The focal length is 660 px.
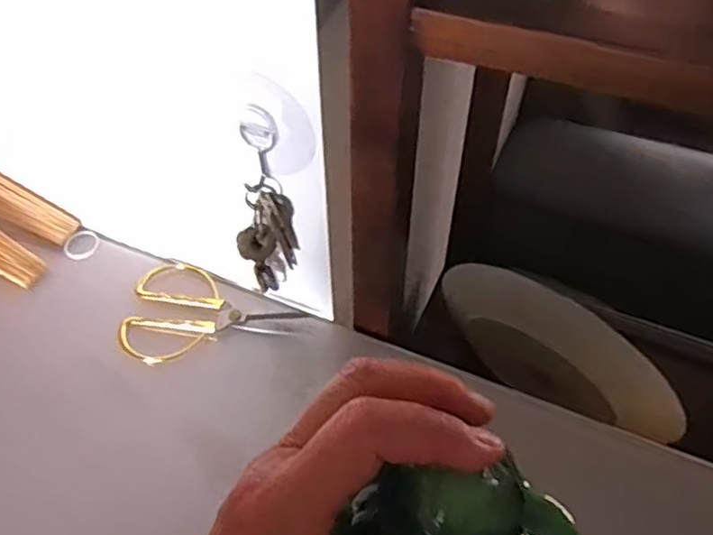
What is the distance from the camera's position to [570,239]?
4.940ft

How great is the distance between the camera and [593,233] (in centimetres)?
147.5

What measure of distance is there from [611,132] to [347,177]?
1.088m

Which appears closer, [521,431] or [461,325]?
[521,431]

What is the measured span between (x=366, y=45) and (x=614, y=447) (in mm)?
344

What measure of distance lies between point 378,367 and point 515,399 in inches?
13.26

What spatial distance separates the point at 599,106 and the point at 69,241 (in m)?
1.096

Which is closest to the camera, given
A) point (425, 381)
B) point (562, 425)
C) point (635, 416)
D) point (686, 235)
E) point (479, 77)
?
point (425, 381)

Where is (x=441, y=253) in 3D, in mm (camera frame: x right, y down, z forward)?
(103, -18, 856)

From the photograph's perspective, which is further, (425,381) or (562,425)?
(562,425)

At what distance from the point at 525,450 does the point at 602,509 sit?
6.3cm

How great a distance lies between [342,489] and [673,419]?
1.615 feet

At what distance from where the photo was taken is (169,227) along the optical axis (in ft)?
3.496

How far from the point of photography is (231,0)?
0.916m

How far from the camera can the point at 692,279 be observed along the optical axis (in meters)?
1.345

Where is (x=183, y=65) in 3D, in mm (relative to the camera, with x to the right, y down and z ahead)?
(-251, -288, 912)

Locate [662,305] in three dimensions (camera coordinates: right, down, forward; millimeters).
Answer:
(615, 78, 1414)

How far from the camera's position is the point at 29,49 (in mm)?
814

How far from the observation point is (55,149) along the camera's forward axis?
0.886 meters

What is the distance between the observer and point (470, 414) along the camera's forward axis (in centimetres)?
23.3

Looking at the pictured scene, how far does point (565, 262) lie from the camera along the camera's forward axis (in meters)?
1.525

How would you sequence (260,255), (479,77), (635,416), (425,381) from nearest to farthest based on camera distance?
(425,381) → (260,255) → (635,416) → (479,77)

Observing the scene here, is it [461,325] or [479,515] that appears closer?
[479,515]
